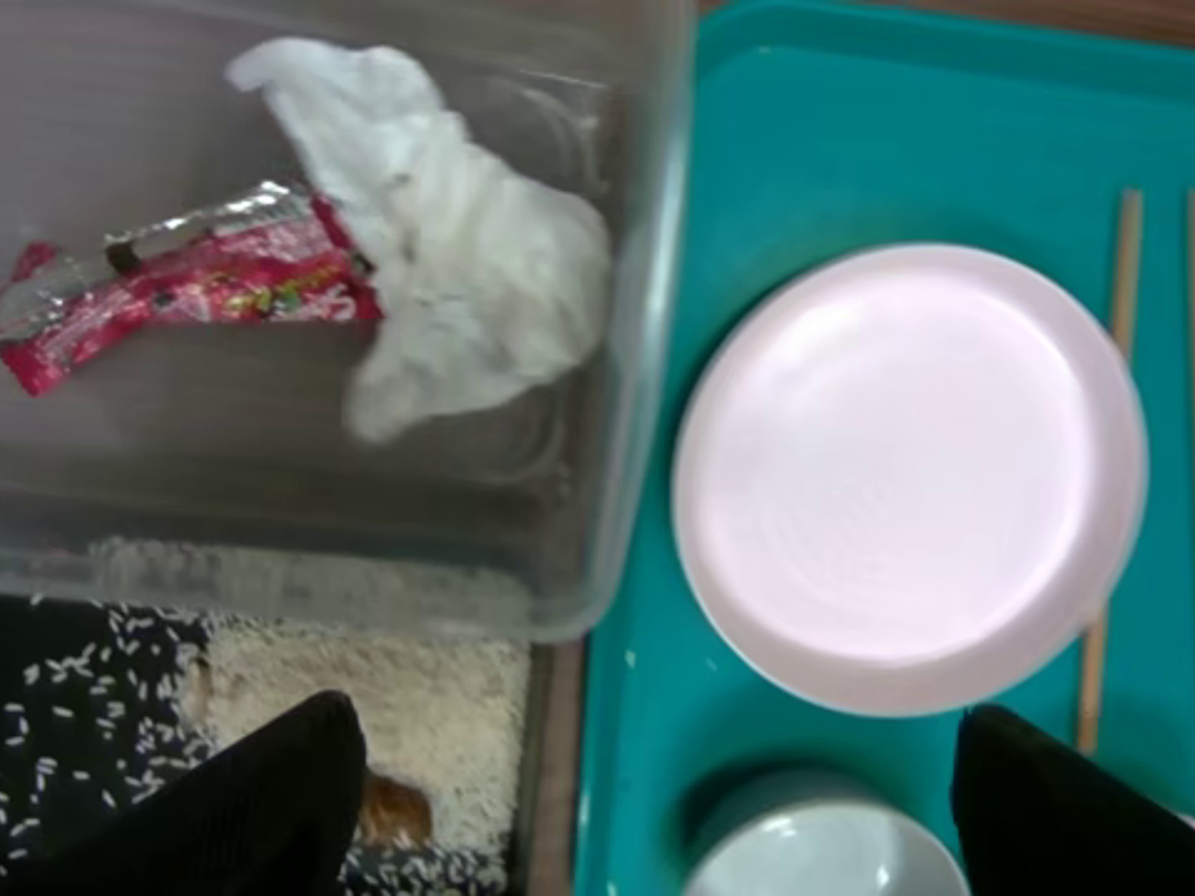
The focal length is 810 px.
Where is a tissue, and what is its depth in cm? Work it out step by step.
Position in the image: (486, 247)
Edge pixels: (381, 48), (501, 402)
Size in pixels = sqrt((501 - 381)**2 + (402 - 48)**2) = 374 px
True size ~ 12.1 cm
Distance = focal length * true size / size in pixels = 810 * 12.1 / 374 = 26.2 cm
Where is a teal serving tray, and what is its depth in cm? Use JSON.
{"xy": [899, 125], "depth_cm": 30.3}
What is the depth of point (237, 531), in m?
0.31
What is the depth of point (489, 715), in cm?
33.3
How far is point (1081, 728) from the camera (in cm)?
35.5
